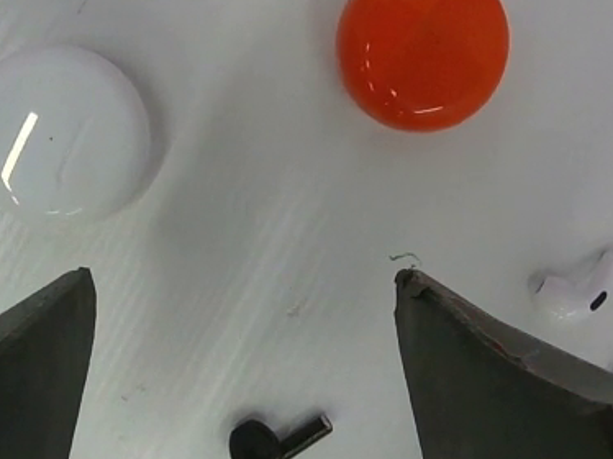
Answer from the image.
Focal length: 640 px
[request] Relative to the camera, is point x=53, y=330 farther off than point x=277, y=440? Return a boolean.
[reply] False
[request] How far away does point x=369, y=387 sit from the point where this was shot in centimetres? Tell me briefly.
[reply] Close to 20.9 cm.
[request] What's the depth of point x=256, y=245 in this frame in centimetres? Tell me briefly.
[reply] I'd say 19.4 cm.
